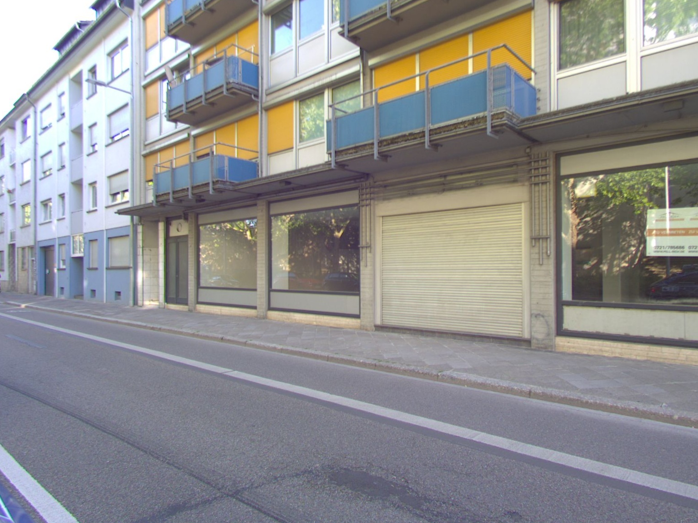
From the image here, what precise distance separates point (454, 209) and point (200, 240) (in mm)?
10007

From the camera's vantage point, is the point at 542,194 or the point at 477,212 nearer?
the point at 542,194

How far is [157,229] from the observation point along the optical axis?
18.9 metres

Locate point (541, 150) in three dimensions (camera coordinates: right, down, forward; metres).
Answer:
(3.36, -1.88, 7.89)

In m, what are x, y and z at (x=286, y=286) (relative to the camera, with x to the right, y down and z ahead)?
(-1.87, 0.73, 13.57)

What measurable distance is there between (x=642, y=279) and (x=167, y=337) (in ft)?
44.5

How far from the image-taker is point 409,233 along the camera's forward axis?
9.87m

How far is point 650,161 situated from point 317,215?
8.01 meters

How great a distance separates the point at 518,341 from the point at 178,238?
12.8 m

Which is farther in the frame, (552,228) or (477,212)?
(477,212)

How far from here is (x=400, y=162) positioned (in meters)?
9.40

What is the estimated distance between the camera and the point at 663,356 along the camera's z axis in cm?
678

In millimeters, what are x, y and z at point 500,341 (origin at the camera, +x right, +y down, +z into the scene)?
(2843, 1458, 8465)

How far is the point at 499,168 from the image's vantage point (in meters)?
8.50

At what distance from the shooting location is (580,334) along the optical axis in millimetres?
7572

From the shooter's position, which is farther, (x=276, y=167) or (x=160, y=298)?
(x=160, y=298)

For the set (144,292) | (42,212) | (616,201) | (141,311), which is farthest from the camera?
(42,212)

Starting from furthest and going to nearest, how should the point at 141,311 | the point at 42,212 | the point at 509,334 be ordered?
1. the point at 42,212
2. the point at 141,311
3. the point at 509,334

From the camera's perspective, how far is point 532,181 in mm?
7976

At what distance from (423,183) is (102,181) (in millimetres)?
17880

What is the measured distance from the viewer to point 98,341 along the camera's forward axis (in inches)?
412

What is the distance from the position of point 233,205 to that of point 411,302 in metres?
7.11

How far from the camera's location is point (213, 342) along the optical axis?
34.5 feet
